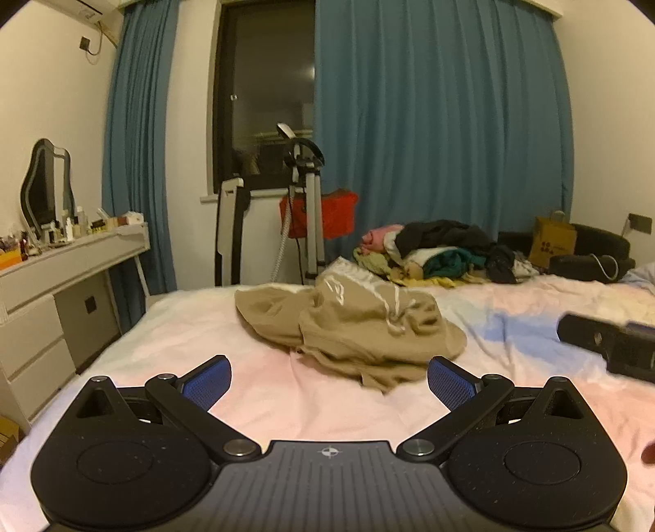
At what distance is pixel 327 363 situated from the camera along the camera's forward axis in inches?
15.42

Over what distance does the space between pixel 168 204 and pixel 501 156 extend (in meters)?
2.012

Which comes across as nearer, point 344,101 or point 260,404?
point 260,404

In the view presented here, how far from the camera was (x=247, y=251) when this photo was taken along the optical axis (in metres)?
1.740

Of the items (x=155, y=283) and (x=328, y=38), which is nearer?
(x=328, y=38)

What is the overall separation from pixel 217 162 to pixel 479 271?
62.76 inches

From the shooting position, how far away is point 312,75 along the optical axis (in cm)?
155.3

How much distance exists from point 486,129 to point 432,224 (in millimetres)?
839

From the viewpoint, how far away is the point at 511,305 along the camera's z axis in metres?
0.585

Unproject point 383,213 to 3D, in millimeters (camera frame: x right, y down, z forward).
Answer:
(282, -413, 1649)

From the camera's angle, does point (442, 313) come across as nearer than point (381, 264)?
Yes

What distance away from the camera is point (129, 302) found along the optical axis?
159.5cm

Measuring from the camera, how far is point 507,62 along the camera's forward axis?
130.2 cm

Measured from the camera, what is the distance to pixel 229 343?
45.0 cm

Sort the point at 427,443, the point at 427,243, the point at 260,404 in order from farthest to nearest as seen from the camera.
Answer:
1. the point at 427,243
2. the point at 260,404
3. the point at 427,443

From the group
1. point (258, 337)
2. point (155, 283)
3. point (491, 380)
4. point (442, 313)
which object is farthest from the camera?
point (155, 283)

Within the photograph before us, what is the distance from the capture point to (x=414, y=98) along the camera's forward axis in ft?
4.686

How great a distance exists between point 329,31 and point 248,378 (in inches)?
71.18

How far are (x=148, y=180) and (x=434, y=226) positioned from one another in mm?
1588

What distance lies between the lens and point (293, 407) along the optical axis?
0.338 metres

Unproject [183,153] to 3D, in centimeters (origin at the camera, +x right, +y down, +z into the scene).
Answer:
(-88.7, -80.1, 154.7)

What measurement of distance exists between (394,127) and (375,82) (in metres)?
0.283

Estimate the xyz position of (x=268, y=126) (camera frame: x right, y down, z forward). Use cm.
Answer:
(-38.9, -98.4, 166.0)
